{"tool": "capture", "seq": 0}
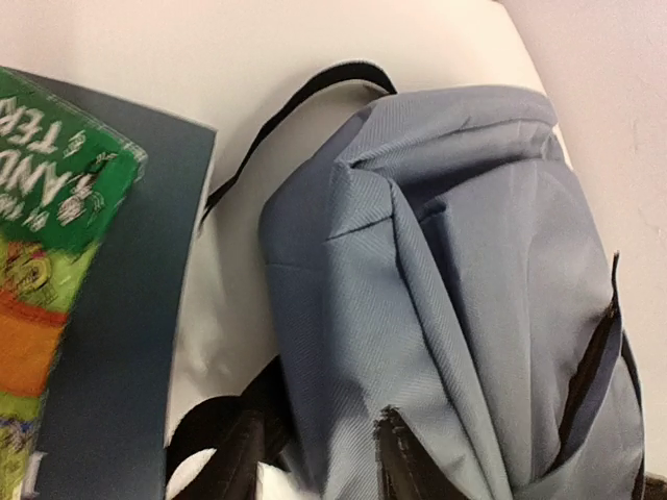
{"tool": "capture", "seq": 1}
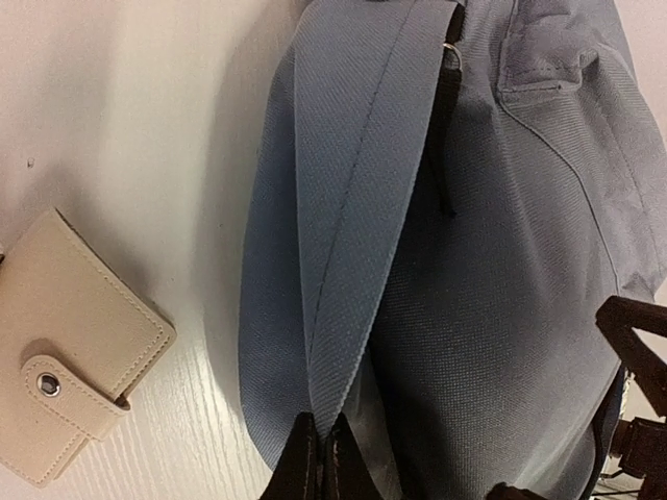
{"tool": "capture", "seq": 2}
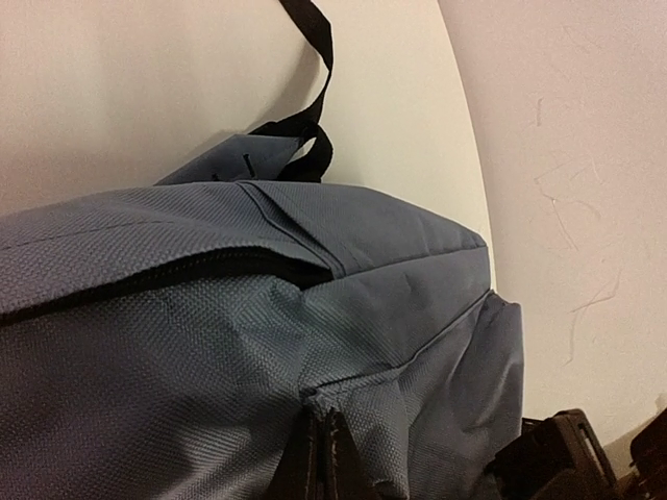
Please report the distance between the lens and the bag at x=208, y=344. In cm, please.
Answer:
9.4
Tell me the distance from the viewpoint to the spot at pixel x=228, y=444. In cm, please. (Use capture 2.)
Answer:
8.9
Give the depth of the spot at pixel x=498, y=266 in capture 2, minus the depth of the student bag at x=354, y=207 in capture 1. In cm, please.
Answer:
50.7
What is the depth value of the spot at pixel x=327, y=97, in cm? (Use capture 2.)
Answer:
28.4
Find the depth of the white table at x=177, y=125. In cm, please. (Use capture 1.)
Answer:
14.8
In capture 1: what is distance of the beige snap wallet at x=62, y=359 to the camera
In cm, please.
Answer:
10.7
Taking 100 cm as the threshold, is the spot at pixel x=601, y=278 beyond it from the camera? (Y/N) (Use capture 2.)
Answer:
N
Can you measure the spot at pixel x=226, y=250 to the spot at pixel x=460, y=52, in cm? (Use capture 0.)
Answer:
30.3
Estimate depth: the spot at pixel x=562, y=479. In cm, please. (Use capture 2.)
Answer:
9.2
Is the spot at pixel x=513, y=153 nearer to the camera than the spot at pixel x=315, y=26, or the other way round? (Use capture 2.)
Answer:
spot at pixel x=315, y=26
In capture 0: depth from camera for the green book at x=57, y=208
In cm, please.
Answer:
7.3
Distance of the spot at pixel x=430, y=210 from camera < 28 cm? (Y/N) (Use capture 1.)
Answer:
Y
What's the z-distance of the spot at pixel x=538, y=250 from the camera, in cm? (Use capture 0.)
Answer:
19.9
